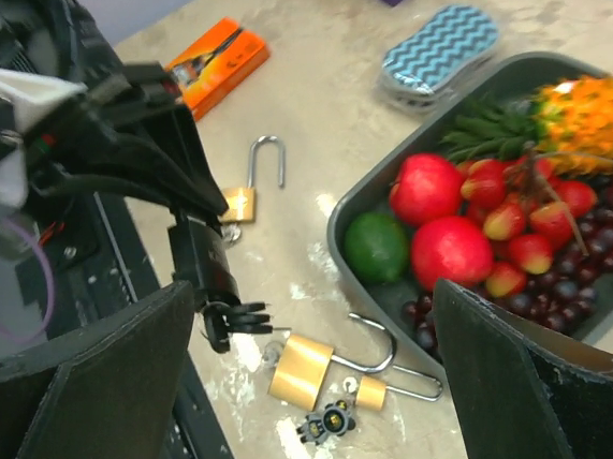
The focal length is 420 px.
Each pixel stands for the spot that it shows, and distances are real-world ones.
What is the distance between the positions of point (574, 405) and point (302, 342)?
0.390m

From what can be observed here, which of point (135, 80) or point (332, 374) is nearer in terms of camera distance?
point (135, 80)

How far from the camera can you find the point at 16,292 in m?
0.549

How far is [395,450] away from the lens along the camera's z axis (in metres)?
0.396

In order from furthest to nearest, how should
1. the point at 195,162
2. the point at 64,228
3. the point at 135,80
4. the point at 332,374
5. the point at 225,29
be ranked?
the point at 225,29 > the point at 64,228 > the point at 332,374 > the point at 195,162 > the point at 135,80

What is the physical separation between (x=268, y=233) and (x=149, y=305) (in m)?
0.403

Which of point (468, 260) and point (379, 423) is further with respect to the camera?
point (379, 423)

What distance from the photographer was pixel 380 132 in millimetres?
542

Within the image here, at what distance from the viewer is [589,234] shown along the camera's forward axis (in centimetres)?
39.2

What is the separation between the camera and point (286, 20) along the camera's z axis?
2.162 feet

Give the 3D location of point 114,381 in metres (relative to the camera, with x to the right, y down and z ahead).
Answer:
(-0.041, 0.033, 0.090)

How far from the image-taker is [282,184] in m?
0.539

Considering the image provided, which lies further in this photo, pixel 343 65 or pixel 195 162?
pixel 343 65

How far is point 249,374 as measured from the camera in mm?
453

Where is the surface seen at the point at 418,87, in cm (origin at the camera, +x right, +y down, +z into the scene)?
(13.1, -16.7, 49.3)

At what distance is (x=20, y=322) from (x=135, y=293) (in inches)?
6.01

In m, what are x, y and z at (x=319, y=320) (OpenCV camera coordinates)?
(0.014, 0.099, 0.461)

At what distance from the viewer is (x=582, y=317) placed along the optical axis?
0.377m

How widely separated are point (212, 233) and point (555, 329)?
30.8 centimetres

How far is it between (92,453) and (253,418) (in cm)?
38.5

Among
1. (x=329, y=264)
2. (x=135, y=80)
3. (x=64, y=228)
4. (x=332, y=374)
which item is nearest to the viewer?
(x=135, y=80)

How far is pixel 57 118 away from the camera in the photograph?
0.196 m
